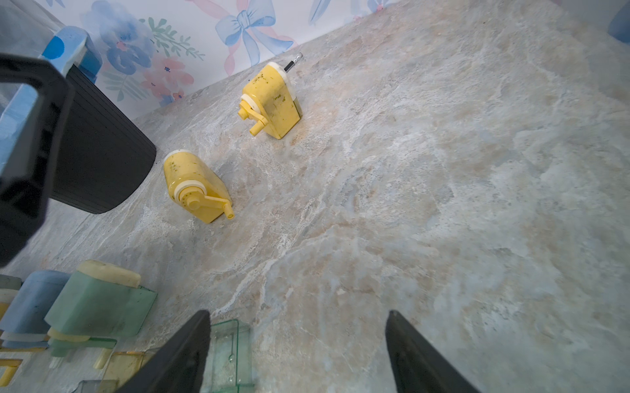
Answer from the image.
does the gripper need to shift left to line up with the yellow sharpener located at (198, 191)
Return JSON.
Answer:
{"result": true}
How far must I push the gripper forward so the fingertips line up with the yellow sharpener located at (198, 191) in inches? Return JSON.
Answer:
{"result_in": 6.8}
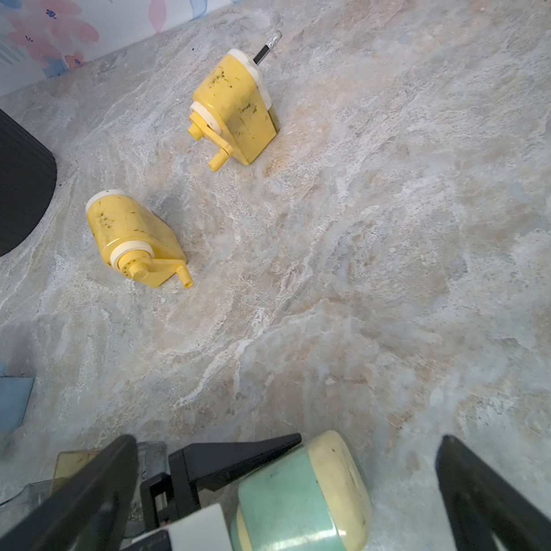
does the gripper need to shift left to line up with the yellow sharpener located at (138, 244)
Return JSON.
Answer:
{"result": true}
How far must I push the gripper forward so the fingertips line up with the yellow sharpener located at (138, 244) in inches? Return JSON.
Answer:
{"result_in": 7.4}
